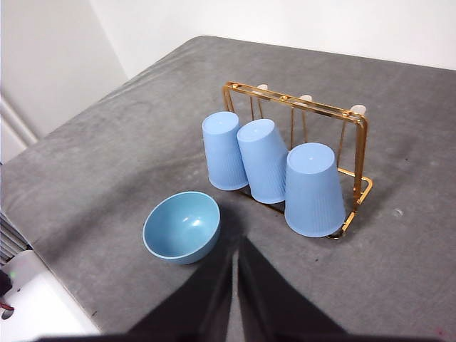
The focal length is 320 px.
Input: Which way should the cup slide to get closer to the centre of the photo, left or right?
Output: left
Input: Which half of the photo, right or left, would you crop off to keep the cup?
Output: left
